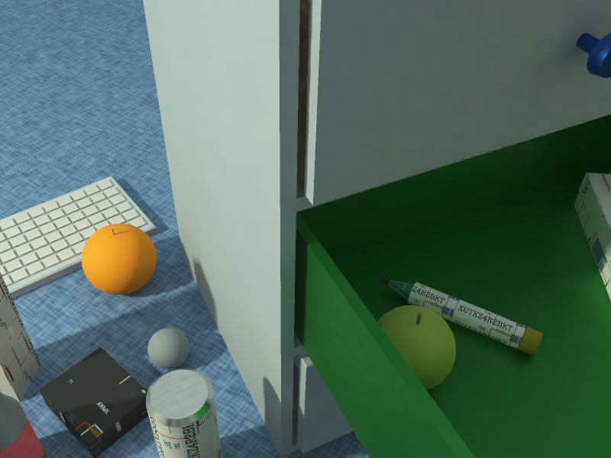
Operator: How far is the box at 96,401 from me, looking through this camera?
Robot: 61.7 cm
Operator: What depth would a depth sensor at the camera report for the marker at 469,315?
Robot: 50.4 cm
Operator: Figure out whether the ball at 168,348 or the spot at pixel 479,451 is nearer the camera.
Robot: the spot at pixel 479,451
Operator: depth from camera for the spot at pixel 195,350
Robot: 69.7 cm
